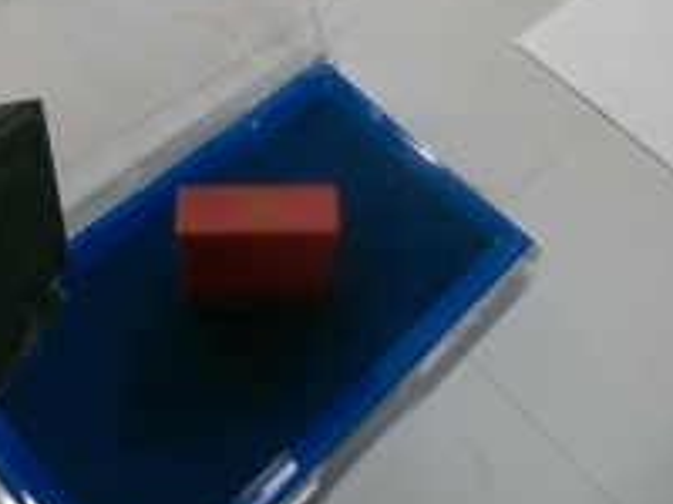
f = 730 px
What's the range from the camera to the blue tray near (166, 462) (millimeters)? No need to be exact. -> 166 mm
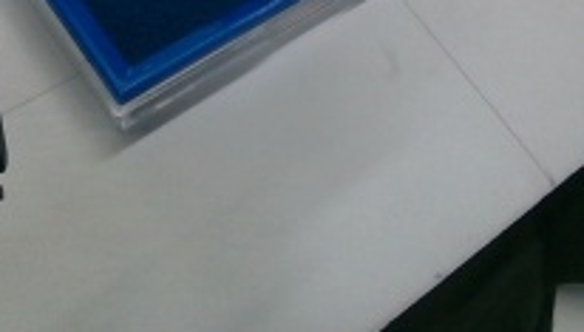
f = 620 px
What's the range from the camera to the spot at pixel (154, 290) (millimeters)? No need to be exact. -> 162 mm
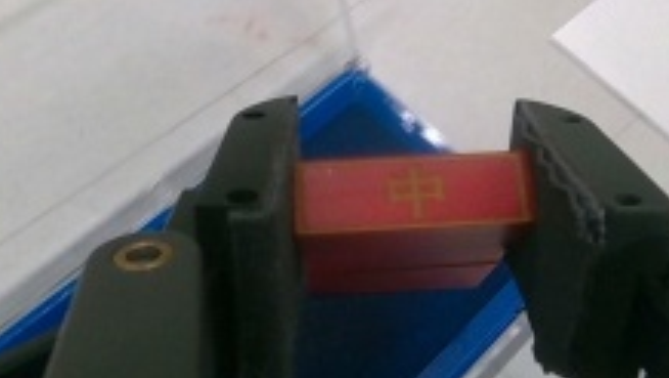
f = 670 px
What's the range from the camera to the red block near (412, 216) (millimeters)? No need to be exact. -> 98 mm
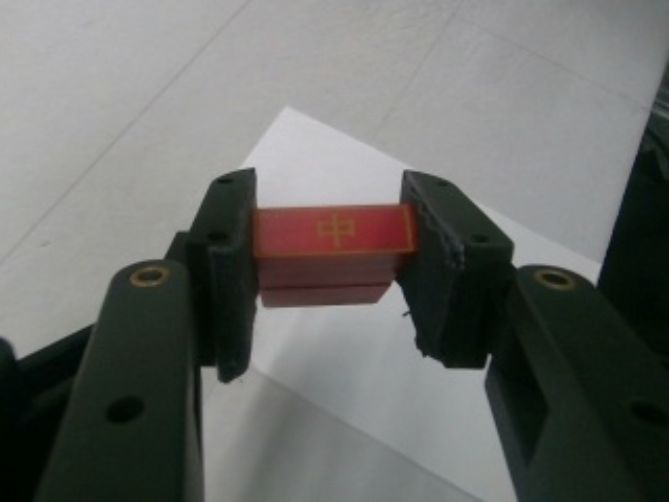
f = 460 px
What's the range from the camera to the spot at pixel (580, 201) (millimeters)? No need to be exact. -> 207 mm
